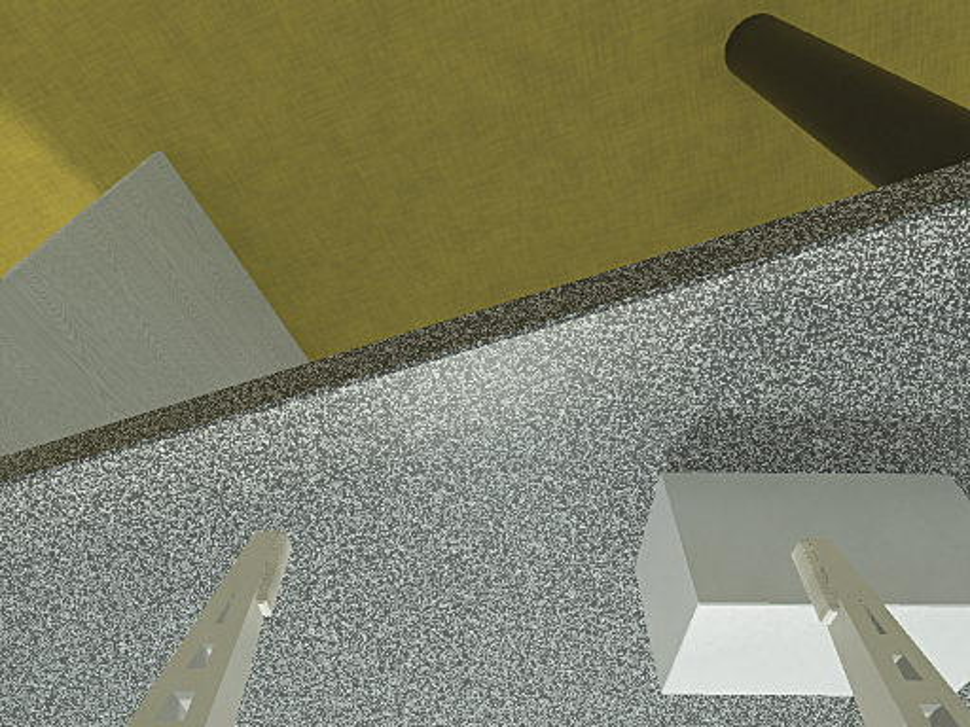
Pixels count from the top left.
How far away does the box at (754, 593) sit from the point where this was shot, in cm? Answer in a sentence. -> Looking through the camera, the box is about 27.4 centimetres away.
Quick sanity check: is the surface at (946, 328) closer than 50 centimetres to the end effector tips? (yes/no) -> yes
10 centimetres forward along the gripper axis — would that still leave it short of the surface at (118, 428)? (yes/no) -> yes
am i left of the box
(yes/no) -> yes
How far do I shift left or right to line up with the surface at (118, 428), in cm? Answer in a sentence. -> Compared with the fingertips, the surface at (118, 428) sits off to the side by 21.9 centimetres left.
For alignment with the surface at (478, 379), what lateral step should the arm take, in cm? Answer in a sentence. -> Centering the tool tip on the surface at (478, 379) calls for a sideways translation of 1.6 centimetres left.
